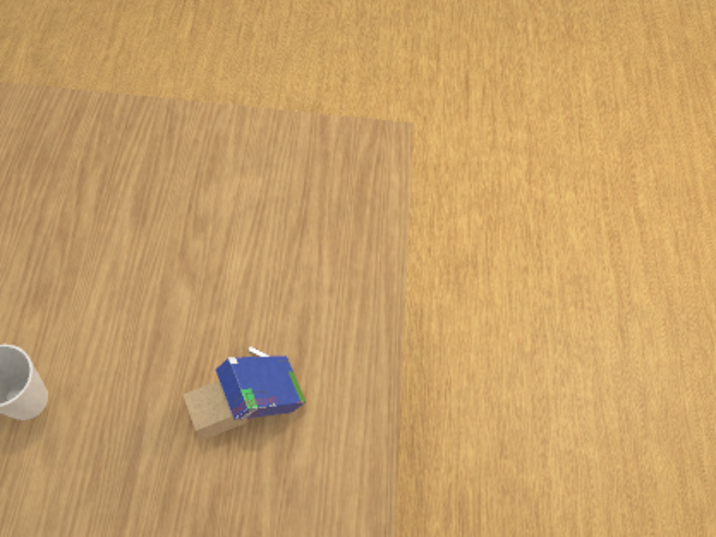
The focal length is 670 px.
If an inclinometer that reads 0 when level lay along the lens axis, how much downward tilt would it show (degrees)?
61
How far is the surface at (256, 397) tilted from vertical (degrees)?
49
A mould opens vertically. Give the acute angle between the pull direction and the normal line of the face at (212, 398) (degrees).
0
